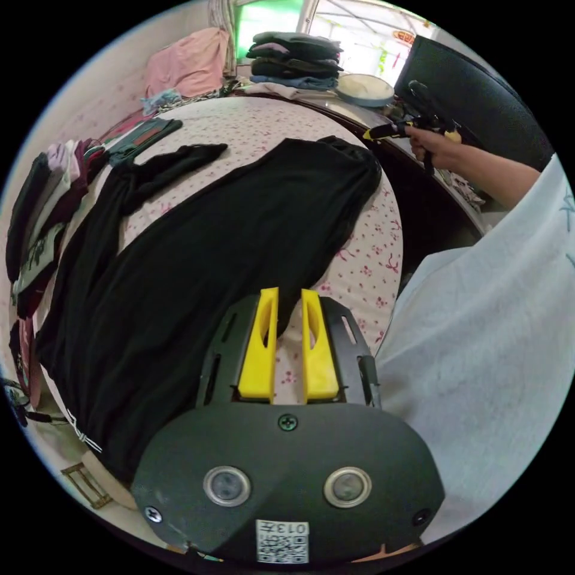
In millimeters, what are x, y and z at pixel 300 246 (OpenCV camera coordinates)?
(14, -68, 249)

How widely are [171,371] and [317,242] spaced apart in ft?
0.930

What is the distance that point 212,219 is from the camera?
0.803 feet

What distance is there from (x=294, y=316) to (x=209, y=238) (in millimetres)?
175

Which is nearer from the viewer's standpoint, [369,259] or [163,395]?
[163,395]

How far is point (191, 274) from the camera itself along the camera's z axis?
218mm

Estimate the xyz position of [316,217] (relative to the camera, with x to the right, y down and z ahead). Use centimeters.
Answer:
(4.3, -12.4, 26.7)

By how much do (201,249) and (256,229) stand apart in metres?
0.089

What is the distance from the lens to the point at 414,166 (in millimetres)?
397

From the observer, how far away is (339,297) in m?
0.240

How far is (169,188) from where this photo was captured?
0.268 metres

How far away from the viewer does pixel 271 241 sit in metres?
0.247

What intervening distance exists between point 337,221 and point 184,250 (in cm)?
25.4

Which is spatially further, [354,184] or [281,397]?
[354,184]

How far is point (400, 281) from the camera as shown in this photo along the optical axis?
26.8 cm

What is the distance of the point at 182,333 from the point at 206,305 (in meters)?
0.053

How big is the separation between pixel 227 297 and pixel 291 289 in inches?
3.43

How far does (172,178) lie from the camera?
0.262 meters

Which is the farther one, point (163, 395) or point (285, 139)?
point (285, 139)

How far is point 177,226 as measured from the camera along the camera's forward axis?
0.233m

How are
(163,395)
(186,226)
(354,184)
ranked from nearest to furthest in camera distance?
(163,395) < (186,226) < (354,184)

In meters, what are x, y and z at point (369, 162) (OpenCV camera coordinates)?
(0.199, -0.325, 0.325)

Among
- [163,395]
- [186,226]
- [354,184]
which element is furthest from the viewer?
[354,184]
